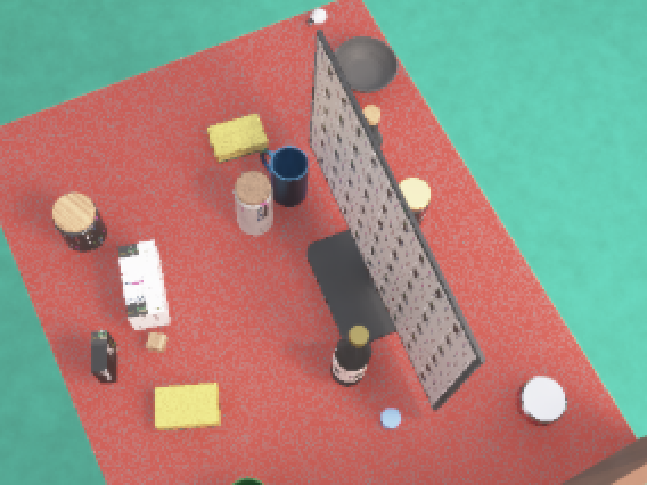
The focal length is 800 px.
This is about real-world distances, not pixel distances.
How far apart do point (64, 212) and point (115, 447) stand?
416 millimetres

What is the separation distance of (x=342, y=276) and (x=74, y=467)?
3.825ft

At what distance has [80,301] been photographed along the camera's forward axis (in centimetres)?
146.4

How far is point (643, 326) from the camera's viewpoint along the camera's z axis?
8.073ft

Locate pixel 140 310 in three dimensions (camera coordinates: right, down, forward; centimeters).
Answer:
(-31.4, 11.7, 138.3)

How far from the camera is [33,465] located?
221.7 cm

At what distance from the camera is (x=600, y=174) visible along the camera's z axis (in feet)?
8.734

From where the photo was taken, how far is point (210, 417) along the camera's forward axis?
135.9 cm

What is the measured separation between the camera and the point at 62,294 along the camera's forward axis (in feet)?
4.815

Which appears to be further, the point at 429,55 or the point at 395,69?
the point at 429,55

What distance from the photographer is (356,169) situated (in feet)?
4.178

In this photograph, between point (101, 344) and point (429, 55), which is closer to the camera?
point (101, 344)

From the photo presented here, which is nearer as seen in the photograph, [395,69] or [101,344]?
[101,344]

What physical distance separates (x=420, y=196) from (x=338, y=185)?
0.149m

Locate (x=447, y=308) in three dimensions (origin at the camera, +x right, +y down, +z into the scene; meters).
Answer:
(0.169, 0.090, 1.080)

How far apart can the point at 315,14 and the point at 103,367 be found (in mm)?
856

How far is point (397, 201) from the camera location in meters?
1.127
